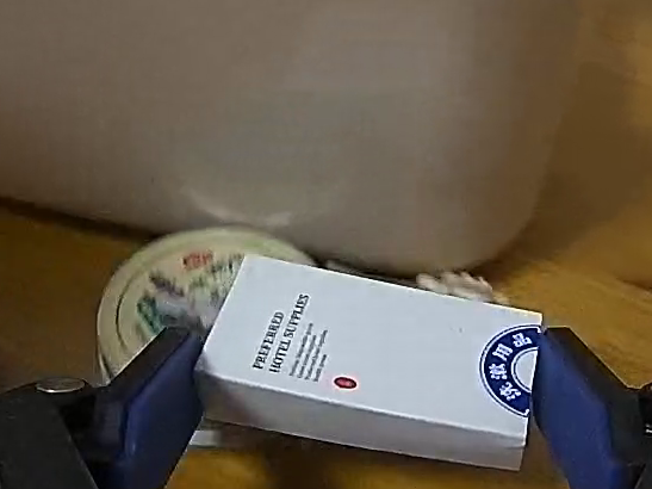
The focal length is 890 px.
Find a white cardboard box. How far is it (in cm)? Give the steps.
Position in the image: (308, 351)
Endpoints: (353, 445), (386, 283)
Span in pixels = √((386 − 353)² + (445 − 283)²) = 165 px
Actual span ≈ 2.7 cm
Distance = focal length × actual span ÷ span in pixels = 890 × 2.7 ÷ 165 = 14.6 cm
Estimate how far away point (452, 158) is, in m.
0.19
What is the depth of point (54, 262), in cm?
22.0
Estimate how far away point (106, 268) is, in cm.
22.0
